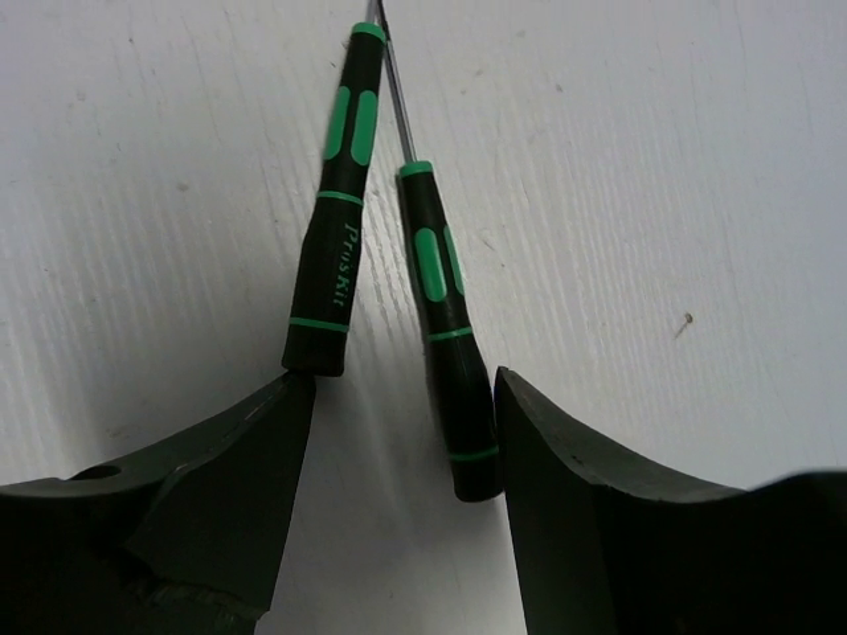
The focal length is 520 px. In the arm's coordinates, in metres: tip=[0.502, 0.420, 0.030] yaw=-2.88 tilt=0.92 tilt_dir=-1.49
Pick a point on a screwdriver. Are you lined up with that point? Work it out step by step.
Screwdriver: pixel (459, 386)
Spot straight below the gripper: (397, 380)
Gap right in the picture: about 0.015 m
Gap up in the picture: about -0.001 m
Picture right, in the arm's axes = (cos(yaw), sin(yaw)) = (cos(-2.88), sin(-2.88)) = (-0.966, -0.259)
Picture up, in the arm's axes = (-sin(yaw), cos(yaw)) = (0.259, -0.966)
Move = gap right * picture right + gap up * picture up = 0.015 * (-0.966, -0.259) + (-0.001) * (0.259, -0.966) = (-0.015, -0.003) m
Goal = tip + move = (0.502, 0.420) + (-0.015, -0.003) = (0.487, 0.417) m
Length of the move = sqrt((-0.015)^2 + (-0.003)^2) = 0.015 m
Lined up (within 0.02 m)? 0.015 < 0.02, so yes
